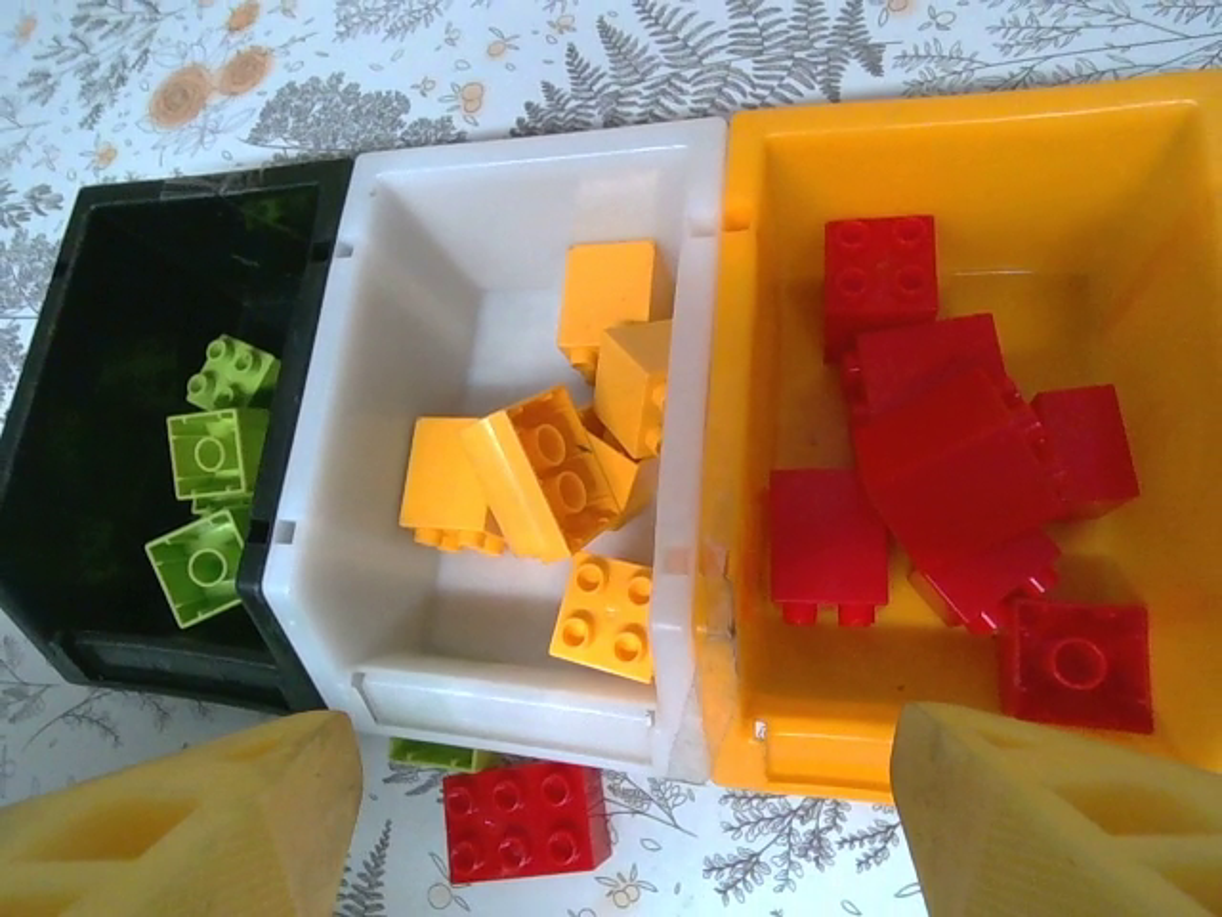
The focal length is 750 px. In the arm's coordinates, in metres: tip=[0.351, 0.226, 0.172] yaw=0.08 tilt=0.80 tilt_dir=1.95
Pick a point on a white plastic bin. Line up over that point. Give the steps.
White plastic bin: pixel (459, 247)
Going straight down, the gripper lands at: (740, 722)
Offset right in the image ≈ -0.091 m
Offset up in the image ≈ 0.164 m
Image right, in the arm's axes = (cos(yaw), sin(yaw)) = (cos(0.08), sin(0.08)) = (0.997, 0.080)
Image up, in the arm's axes = (-sin(yaw), cos(yaw)) = (-0.080, 0.997)
Move = offset right · image right + offset up · image up = -0.091 · (0.997, 0.080) + 0.164 · (-0.080, 0.997) = (-0.104, 0.156) m
Goal = tip + move = (0.351, 0.226) + (-0.104, 0.156) = (0.247, 0.382) m
Distance to move = √((-0.104)² + 0.156²) = 0.187 m
Lined up before moving (within 0.02 m)? 0.187 ≥ 0.02, so no
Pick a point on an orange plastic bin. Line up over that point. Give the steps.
Orange plastic bin: pixel (1087, 211)
Going straight down, the gripper lands at: (740, 722)
Offset right in the image ≈ 0.107 m
Offset up in the image ≈ 0.136 m
Image right, in the arm's axes = (cos(yaw), sin(yaw)) = (cos(0.08), sin(0.08)) = (0.997, 0.080)
Image up, in the arm's axes = (-sin(yaw), cos(yaw)) = (-0.080, 0.997)
Move = offset right · image right + offset up · image up = 0.107 · (0.997, 0.080) + 0.136 · (-0.080, 0.997) = (0.096, 0.144) m
Goal = tip + move = (0.351, 0.226) + (0.096, 0.144) = (0.447, 0.370) m
Distance to move = √(0.096² + 0.144²) = 0.173 m
Lined up before moving (within 0.02 m)? 0.173 ≥ 0.02, so no
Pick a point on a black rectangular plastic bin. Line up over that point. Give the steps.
Black rectangular plastic bin: pixel (115, 314)
Going straight down, the gripper lands at: (740, 722)
Offset right in the image ≈ -0.223 m
Offset up in the image ≈ 0.148 m
Image right, in the arm's axes = (cos(yaw), sin(yaw)) = (cos(0.08), sin(0.08)) = (0.997, 0.080)
Image up, in the arm's axes = (-sin(yaw), cos(yaw)) = (-0.080, 0.997)
Move = offset right · image right + offset up · image up = -0.223 · (0.997, 0.080) + 0.148 · (-0.080, 0.997) = (-0.234, 0.130) m
Goal = tip + move = (0.351, 0.226) + (-0.234, 0.130) = (0.117, 0.356) m
Distance to move = √((-0.234)² + 0.130²) = 0.268 m
Lined up before moving (within 0.02 m)? 0.268 ≥ 0.02, so no
